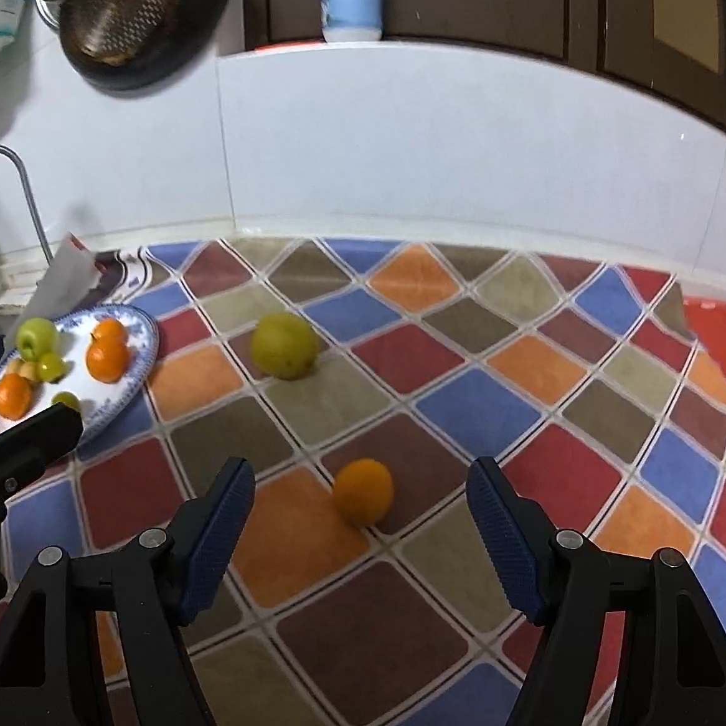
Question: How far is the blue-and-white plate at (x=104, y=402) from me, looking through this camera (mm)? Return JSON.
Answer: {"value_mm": 255}

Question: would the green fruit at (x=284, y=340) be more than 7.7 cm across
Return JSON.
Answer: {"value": false}

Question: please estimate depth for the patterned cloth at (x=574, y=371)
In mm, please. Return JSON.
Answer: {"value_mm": 290}

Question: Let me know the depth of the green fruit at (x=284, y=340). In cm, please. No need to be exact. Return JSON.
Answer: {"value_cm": 26}

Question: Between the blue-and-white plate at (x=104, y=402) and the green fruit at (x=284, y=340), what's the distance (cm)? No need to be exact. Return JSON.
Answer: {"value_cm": 16}

